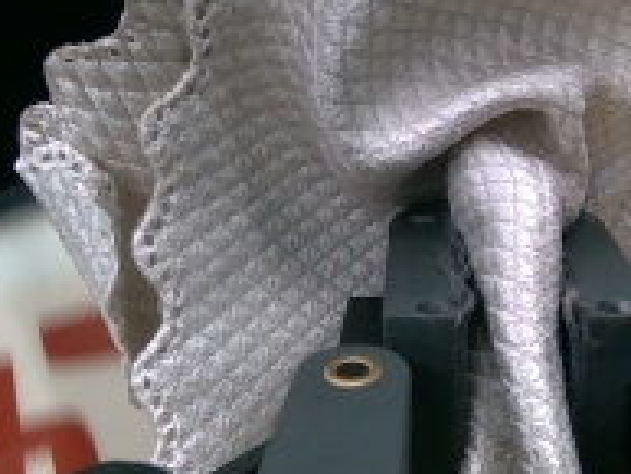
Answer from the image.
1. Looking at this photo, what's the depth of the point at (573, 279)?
From the lens, the point at (573, 279) is about 7.9cm away.
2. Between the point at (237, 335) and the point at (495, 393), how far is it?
The straight-line distance between the point at (495, 393) and the point at (237, 335) is 3.7cm.
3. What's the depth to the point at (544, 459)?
Along the camera's viewing axis, the point at (544, 459) is 7.1cm out.
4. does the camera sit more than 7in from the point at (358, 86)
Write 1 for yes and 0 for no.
0
